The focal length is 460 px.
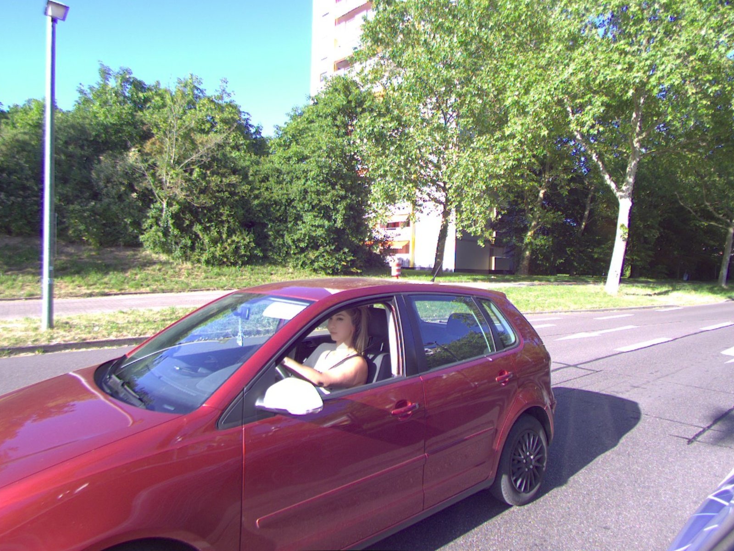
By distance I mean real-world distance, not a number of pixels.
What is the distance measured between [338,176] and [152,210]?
8919 millimetres

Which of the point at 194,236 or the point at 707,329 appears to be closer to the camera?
the point at 707,329

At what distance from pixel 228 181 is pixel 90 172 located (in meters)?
6.34

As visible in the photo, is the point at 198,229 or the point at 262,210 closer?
the point at 198,229

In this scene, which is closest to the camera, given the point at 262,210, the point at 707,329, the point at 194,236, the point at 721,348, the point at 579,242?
the point at 721,348

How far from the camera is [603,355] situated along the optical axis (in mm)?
8527

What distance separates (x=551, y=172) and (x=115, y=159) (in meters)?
30.2

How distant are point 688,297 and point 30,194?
1242 inches

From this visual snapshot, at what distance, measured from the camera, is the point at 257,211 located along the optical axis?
71.1 ft

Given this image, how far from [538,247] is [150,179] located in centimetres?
3076

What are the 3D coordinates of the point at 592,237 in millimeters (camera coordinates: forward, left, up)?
(41651, -20360, 3311)

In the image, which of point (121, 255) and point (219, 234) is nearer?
point (121, 255)

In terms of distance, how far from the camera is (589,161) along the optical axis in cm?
2779

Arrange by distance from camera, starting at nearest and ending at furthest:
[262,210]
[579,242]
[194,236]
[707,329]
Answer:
[707,329] → [194,236] → [262,210] → [579,242]

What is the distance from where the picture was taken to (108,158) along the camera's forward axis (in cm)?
2047

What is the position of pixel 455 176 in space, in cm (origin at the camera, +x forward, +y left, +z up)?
(2146, -416, 449)

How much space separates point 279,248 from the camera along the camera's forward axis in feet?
71.8

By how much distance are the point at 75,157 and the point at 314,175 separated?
34.9 feet

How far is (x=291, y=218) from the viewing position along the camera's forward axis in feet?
72.7

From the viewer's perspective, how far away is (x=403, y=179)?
21.7 meters

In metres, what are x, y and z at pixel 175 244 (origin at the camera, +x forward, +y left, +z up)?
(19.11, 8.12, 1.29)

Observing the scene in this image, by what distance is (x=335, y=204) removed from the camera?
74.4 feet

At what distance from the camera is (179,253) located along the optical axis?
1886 cm
